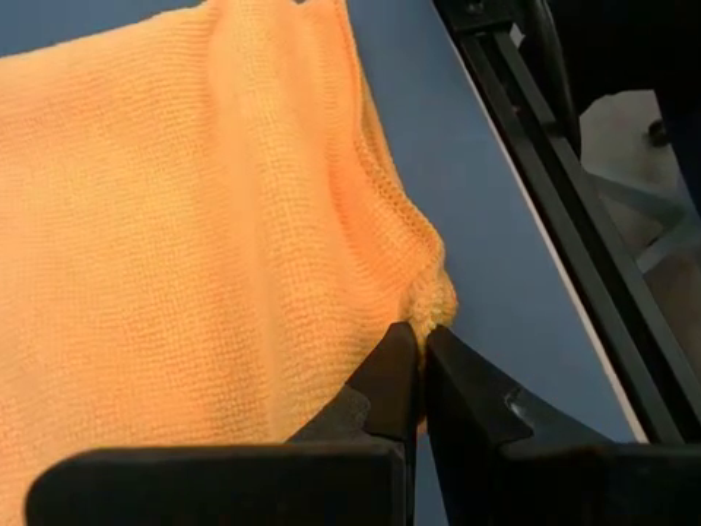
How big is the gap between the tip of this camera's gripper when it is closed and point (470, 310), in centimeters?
3.2

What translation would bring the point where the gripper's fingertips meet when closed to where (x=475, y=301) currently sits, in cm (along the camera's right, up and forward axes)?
(2.0, 0.9, 2.6)

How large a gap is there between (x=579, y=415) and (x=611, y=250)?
5.0cm

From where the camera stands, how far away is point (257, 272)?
132 mm

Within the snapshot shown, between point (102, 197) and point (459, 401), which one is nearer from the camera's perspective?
point (459, 401)

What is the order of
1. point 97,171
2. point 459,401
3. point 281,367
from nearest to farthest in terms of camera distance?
point 459,401, point 281,367, point 97,171

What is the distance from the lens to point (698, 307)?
0.909 metres

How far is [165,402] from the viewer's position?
126mm

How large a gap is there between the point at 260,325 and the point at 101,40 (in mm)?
117

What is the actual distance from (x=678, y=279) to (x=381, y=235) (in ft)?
3.426

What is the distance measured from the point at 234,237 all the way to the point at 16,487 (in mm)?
82

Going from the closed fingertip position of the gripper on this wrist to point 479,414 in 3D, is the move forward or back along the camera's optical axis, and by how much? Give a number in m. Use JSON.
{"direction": "back", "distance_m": 0.044}

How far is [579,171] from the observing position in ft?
0.491

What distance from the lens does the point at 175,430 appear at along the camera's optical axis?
12.3cm

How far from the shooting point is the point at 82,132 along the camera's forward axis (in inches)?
6.29

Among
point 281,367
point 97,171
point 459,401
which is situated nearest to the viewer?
point 459,401

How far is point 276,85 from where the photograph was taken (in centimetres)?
15.1

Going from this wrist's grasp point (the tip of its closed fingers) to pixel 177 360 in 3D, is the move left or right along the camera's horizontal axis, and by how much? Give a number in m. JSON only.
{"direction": "left", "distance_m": 0.063}

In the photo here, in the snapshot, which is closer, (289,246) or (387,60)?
(289,246)

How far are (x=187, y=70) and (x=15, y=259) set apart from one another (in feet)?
0.261

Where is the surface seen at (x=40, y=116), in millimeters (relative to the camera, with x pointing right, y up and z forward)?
(-101, 48, 159)

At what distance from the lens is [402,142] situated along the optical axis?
0.158 metres

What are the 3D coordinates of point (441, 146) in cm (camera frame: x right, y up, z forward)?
(3.1, 3.8, 15.6)

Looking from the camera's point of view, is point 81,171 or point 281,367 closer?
point 281,367

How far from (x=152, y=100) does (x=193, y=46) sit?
0.076 ft

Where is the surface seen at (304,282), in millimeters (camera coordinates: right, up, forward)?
(-11, -5, 120)

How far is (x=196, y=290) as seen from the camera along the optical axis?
0.455 ft
